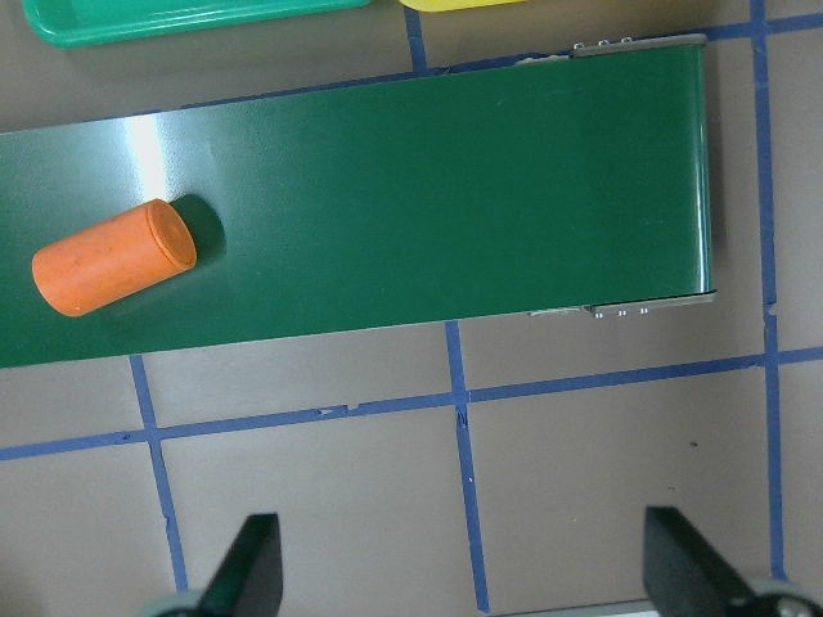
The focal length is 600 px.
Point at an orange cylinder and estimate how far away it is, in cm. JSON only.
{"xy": [142, 247], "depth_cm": 35.5}
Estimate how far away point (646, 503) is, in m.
0.47
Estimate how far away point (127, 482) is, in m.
0.48
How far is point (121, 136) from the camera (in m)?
0.37
